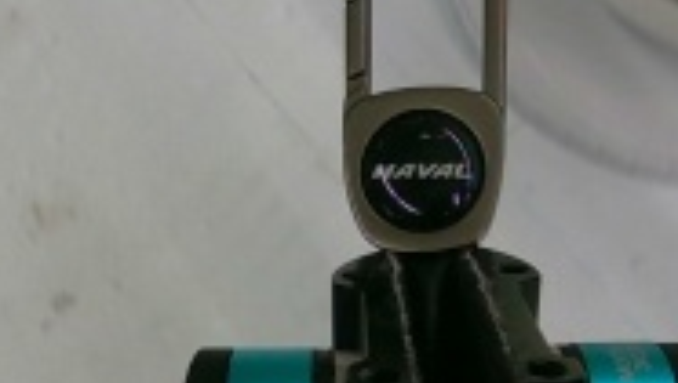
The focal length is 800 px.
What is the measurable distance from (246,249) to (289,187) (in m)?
0.03

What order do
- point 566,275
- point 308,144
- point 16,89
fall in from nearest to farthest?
point 566,275 < point 308,144 < point 16,89

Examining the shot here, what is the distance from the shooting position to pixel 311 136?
0.26 meters

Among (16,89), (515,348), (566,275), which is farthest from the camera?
(16,89)

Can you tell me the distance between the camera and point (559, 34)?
0.790 feet

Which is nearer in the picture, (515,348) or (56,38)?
(515,348)

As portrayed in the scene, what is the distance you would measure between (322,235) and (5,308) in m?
0.11

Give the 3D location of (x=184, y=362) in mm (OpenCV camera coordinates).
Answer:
(-51, 56, 256)

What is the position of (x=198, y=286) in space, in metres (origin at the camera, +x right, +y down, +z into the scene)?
(-0.046, 0.032, 0.261)

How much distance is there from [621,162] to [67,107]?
0.18 meters

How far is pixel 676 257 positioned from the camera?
0.761ft

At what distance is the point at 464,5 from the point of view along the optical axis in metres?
0.26

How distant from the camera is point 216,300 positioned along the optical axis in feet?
0.85

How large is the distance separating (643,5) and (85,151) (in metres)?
0.18

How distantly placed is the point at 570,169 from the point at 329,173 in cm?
7.5

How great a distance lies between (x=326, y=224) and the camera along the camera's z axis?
0.26 metres

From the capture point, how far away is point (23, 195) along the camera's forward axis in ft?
0.91

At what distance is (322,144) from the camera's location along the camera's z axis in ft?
0.86

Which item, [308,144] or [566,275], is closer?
[566,275]

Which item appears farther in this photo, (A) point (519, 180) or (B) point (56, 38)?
(B) point (56, 38)

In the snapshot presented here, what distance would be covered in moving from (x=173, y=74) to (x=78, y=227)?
6.1 cm

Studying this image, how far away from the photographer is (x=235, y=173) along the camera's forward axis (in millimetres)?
266

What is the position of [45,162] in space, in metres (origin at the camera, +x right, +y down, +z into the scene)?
(-0.102, -0.010, 0.279)
